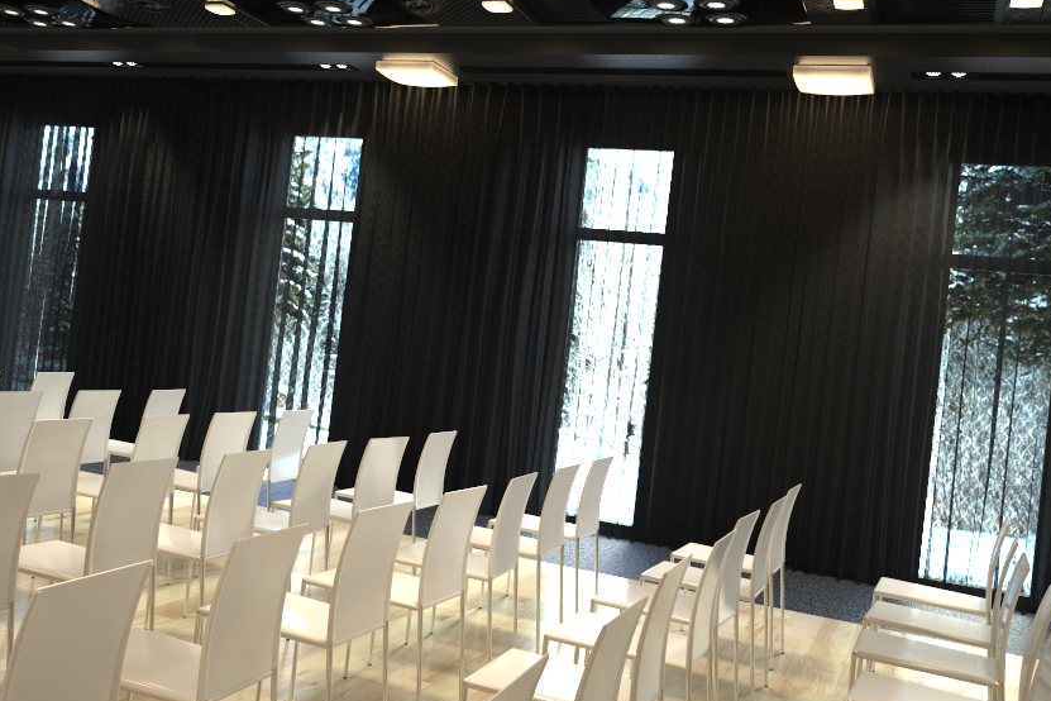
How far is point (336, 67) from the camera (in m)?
9.37
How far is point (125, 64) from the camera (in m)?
10.24
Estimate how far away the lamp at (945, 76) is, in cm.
751.6
